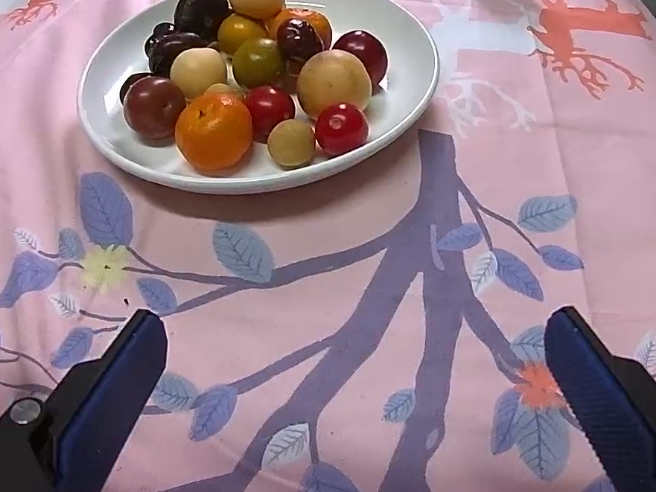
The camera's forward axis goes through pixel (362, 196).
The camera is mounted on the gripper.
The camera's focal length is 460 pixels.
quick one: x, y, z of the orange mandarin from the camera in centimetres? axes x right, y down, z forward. (-7.8, -2.8, 23.8)
